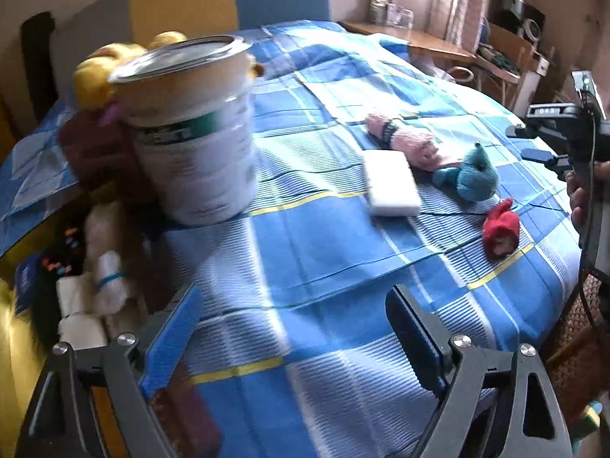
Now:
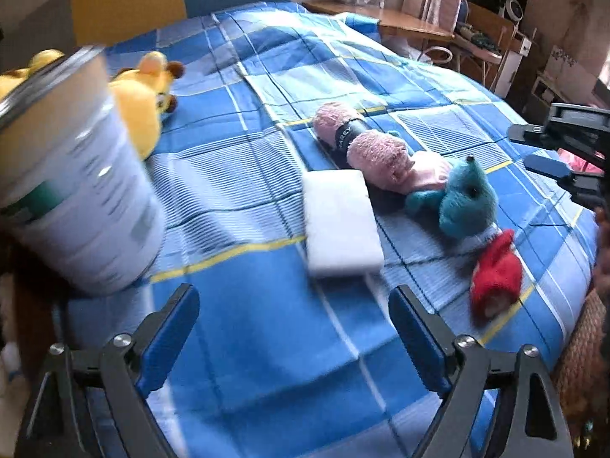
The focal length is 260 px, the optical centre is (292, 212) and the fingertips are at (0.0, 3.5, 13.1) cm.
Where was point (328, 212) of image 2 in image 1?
[381, 173]
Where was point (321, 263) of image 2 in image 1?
[378, 203]
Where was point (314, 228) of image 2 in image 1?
[374, 182]
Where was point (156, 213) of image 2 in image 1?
[255, 168]
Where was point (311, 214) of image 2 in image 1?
[370, 174]
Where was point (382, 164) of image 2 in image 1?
[417, 148]
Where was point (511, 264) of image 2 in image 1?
[511, 215]
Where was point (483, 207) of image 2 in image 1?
[488, 176]
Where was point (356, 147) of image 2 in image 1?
[398, 136]
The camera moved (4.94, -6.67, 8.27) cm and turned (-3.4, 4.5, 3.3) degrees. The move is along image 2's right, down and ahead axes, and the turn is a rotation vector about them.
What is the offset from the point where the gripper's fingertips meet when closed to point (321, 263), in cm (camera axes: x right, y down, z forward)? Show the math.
In image 1: (378, 203)
Lens distortion: small
Without the rotation = (378, 203) rotated by (3.4, -4.5, -3.3) degrees = (355, 184)
Disparity in y = 184 - 263 = -79 px
Pixels from centre = 184 - 212 = -28 px
Depth = (focal length · move down - pixels from centre · move ahead) / disparity = (260 · (-6.67) - (-28) · 8.27) / (-79) = (-1734.2 - (-231.56)) / (-79) = -1502.64 / (-79) = 19.0 cm
Right of the camera = (x - centre x) · depth / focal length = (321 - 292) · 19.0 / 260 = 2.1 cm
Down from the camera = (y - centre y) · depth / focal length = (263 - 212) · 19.0 / 260 = 3.7 cm
From the fingertips = (right, down, depth) - fingertips = (2.1, 3.7, 19.0) - (0.0, 3.5, 13.1) = (2.1, 0.2, 5.9) cm
Between the fingers? no
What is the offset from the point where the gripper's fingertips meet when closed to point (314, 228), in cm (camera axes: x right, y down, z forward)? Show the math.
In image 1: (374, 182)
Lens distortion: small
Without the rotation = (374, 182) rotated by (3.4, -4.5, -3.3) degrees = (350, 163)
Disparity in y = 163 - 228 = -65 px
Pixels from centre = 163 - 212 = -49 px
Depth = (focal length · move down - pixels from centre · move ahead) / disparity = (260 · (-6.67) - (-49) · 8.27) / (-65) = (-1734.2 - (-405.23)) / (-65) = -1328.97 / (-65) = 20.4 cm
Right of the camera = (x - centre x) · depth / focal length = (314 - 292) · 20.4 / 260 = 1.7 cm
Down from the camera = (y - centre y) · depth / focal length = (228 - 212) · 20.4 / 260 = 1.3 cm
From the fingertips = (right, down, depth) - fingertips = (1.7, 1.3, 20.4) - (0.0, 3.5, 13.1) = (1.7, -2.2, 7.3) cm
Between the fingers? no
